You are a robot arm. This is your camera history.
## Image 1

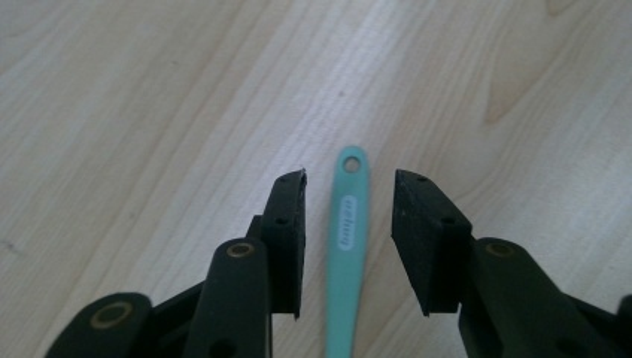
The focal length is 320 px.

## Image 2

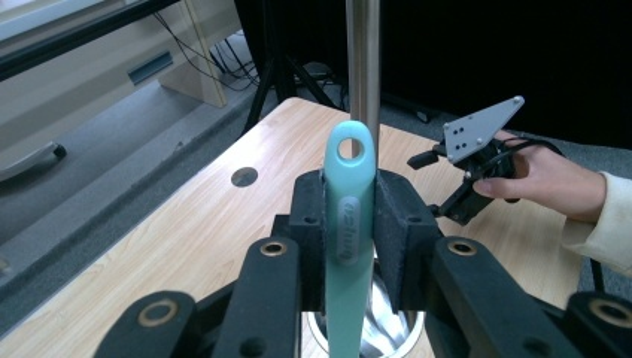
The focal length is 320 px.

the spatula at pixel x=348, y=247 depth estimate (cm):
12.0
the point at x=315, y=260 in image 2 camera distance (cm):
8.0
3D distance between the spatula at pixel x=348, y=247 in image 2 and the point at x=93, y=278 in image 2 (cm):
51.4
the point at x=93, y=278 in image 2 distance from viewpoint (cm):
48.0
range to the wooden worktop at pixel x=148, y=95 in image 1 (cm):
16.5
